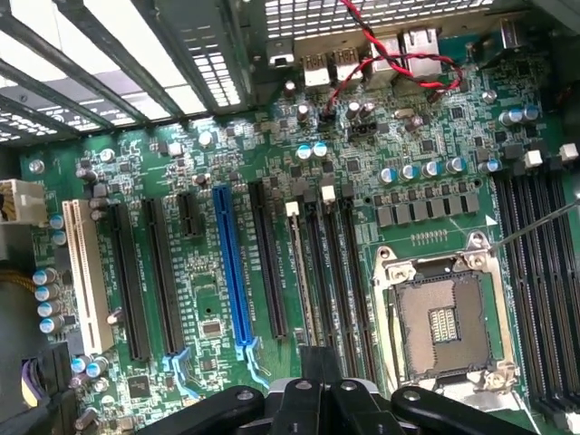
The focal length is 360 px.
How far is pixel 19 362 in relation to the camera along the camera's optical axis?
0.19 meters

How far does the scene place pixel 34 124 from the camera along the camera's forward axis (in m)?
0.18

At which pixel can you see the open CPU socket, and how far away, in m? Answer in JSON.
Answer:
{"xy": [443, 325], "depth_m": 0.211}

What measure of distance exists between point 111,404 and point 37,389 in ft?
0.16

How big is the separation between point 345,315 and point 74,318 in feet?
0.52

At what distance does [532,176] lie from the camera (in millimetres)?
206

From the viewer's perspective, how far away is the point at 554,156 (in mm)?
193

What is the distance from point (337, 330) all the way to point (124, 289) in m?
0.12

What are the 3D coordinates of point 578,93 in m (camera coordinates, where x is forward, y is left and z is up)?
(0.198, -0.162, 0.072)

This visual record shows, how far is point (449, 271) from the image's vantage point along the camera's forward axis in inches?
8.28

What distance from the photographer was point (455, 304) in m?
0.21

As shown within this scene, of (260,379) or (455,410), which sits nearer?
(455,410)

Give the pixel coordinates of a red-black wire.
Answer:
(381, 54)

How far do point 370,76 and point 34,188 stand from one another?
0.648ft

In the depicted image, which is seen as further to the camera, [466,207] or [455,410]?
[466,207]

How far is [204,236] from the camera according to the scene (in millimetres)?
210

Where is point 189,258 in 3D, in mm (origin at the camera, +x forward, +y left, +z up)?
(210, 58, -22)

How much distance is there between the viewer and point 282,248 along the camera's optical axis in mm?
210

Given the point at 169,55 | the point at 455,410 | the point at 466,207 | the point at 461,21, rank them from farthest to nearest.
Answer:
the point at 466,207 > the point at 461,21 > the point at 169,55 > the point at 455,410
